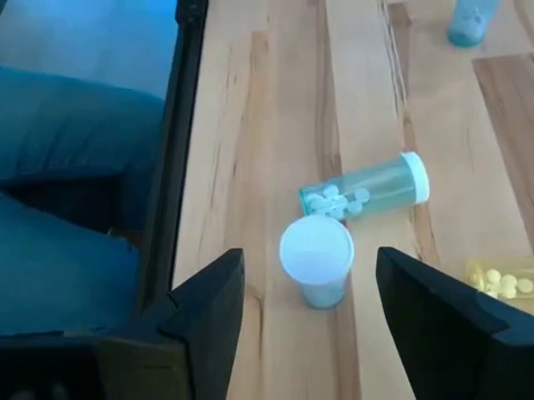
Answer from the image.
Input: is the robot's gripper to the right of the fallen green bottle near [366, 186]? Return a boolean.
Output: False
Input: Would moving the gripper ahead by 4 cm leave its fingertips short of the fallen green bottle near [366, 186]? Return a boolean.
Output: True
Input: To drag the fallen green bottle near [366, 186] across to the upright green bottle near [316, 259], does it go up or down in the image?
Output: Down
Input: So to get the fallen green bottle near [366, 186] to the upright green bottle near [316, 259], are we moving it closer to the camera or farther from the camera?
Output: Closer
